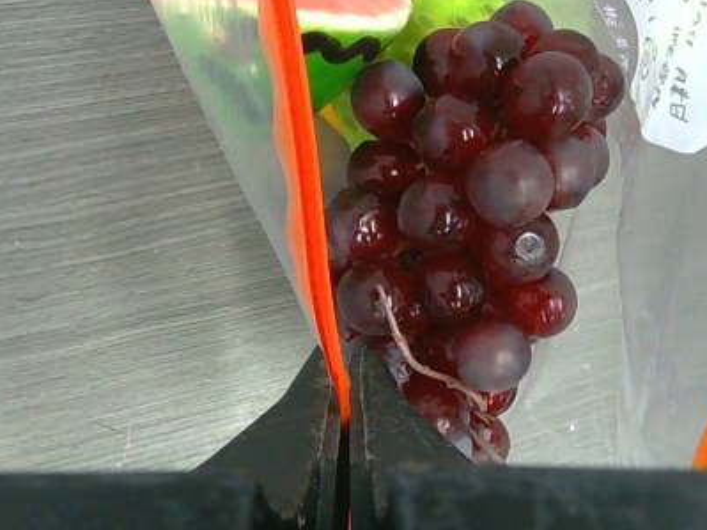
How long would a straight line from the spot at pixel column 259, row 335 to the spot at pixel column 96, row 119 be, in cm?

12.1 cm

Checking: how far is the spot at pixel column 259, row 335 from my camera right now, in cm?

32.4 cm

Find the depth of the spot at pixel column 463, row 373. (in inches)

7.3 in

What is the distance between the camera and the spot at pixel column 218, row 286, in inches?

12.6 in

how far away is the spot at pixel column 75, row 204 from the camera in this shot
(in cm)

30.4 cm

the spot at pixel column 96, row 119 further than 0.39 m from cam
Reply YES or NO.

NO

